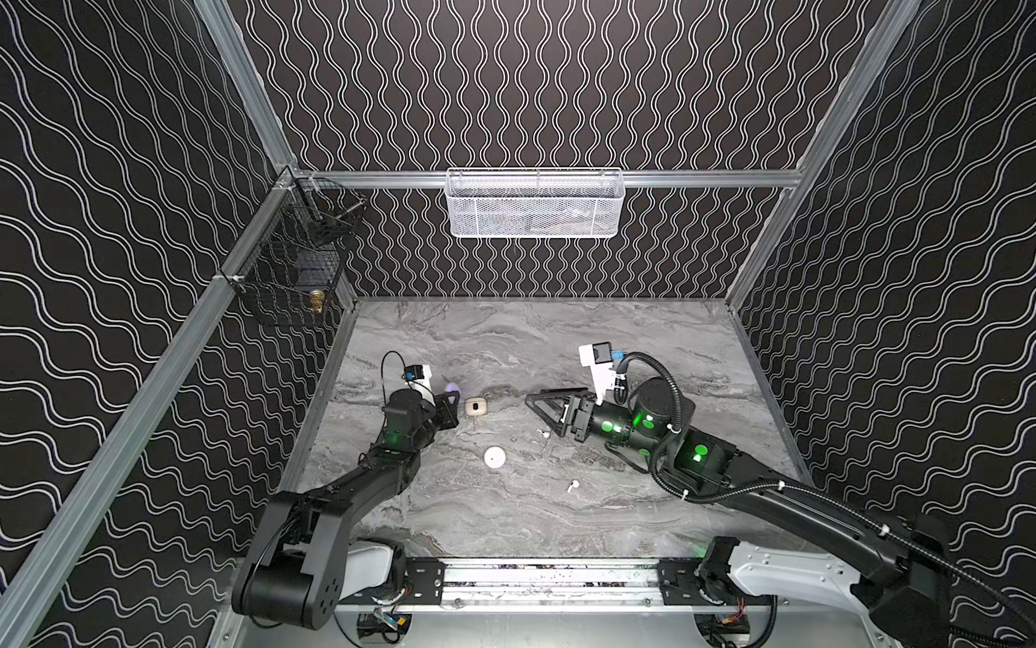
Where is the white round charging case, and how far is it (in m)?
(494, 457), 0.901 m
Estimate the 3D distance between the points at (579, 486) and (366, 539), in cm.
43.7
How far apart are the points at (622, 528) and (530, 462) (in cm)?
23.4
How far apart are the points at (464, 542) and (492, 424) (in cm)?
26.7
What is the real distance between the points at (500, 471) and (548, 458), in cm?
11.3
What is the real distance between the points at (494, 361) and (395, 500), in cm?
41.8
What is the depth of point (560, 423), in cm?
57.0
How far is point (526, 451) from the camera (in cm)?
93.1
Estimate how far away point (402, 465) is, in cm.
64.8
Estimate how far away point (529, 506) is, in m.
0.86
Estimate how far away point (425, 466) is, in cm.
90.8
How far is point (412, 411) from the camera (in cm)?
69.8
